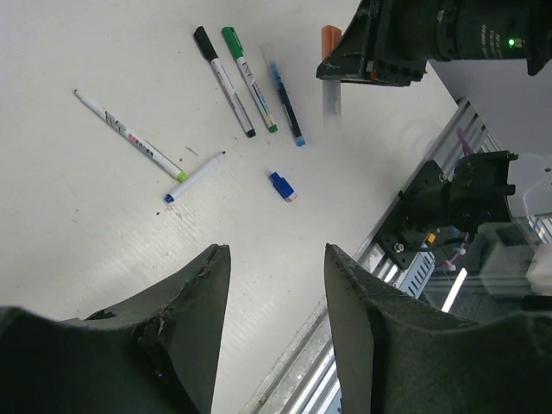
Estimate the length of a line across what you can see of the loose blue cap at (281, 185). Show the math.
Real size ≈ 4.0 cm
Edges: (271, 172), (292, 199)
Size in the image = √((292 − 271)² + (199 − 172)²) = 34 px
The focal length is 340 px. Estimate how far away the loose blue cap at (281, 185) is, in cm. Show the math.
Distance = focal length × real size / size in the image = 340 × 4.0 / 34 = 40.0 cm
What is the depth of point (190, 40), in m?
0.390
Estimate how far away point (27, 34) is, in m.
0.311
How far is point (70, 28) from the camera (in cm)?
32.9
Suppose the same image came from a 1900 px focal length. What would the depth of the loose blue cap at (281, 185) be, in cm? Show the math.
Distance = focal length × real size / size in the image = 1900 × 4.0 / 34 = 223.5 cm
